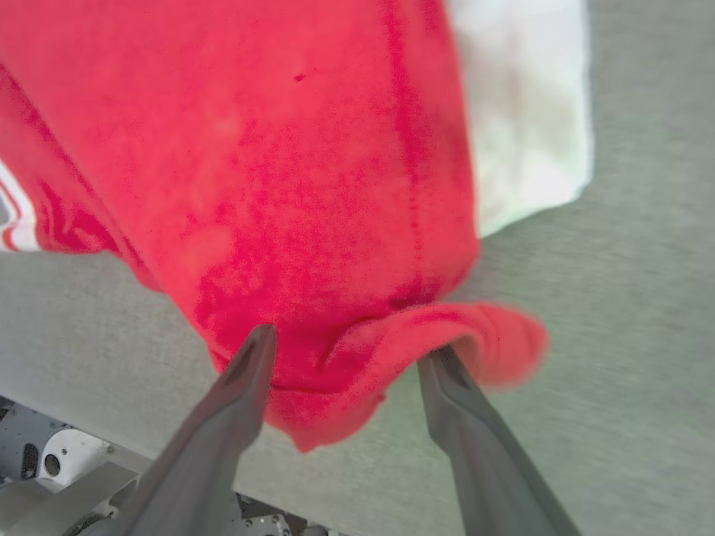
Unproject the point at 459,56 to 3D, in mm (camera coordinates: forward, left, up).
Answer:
(118, -31, 66)

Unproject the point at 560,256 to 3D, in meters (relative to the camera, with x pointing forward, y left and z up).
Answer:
(0.134, -0.070, 0.004)

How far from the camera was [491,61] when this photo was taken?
4.80 inches

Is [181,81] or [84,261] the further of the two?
[84,261]

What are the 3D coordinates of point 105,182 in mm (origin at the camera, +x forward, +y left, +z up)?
(134, 94, 32)

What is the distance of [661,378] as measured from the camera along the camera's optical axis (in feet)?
0.447

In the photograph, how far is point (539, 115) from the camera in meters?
0.125

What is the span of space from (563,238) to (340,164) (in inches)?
3.18

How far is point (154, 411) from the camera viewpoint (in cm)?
16.2

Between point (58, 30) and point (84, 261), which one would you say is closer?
point (58, 30)

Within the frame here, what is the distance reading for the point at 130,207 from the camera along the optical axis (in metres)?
0.136

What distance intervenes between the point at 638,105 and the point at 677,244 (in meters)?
0.047

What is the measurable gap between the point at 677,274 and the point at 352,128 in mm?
119

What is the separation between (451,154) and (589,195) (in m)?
0.049

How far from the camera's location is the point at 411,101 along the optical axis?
11.5 cm

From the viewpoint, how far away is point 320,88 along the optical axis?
0.118m

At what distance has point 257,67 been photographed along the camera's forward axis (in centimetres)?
11.8

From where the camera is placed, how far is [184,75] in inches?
4.70

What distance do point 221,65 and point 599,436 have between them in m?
0.183

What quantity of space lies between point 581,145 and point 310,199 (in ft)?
0.297
